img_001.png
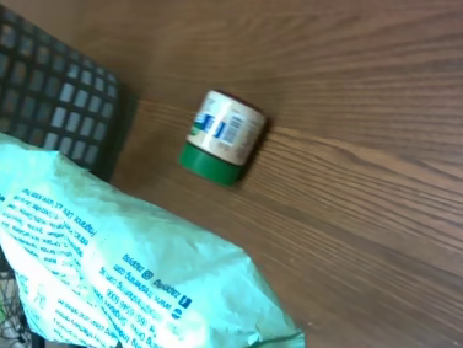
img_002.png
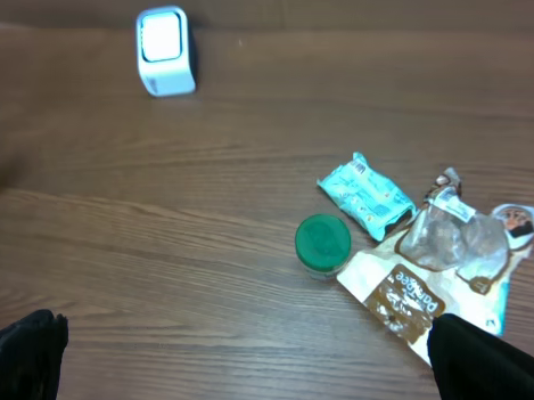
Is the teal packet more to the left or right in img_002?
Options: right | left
right
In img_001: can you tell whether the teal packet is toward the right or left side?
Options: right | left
left
